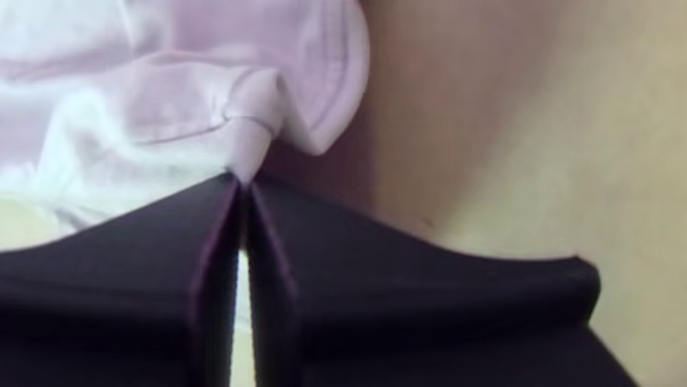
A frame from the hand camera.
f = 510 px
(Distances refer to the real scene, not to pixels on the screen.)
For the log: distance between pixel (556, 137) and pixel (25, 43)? Somewhere around 25.4 cm.
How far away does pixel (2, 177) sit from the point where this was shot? It's roughly 25.5 cm from the lens.
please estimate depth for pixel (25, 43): Close to 21.9 cm.
